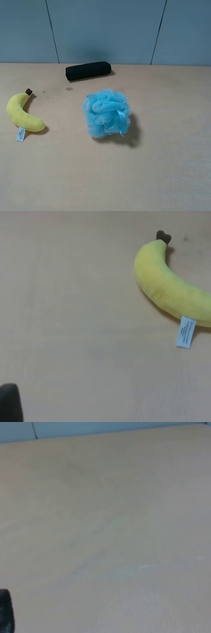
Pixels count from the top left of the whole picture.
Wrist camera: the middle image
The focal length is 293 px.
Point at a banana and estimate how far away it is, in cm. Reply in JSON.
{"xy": [180, 291], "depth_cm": 39.0}
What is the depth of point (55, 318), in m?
0.41
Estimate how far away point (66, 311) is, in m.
0.42
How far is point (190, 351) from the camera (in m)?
0.39
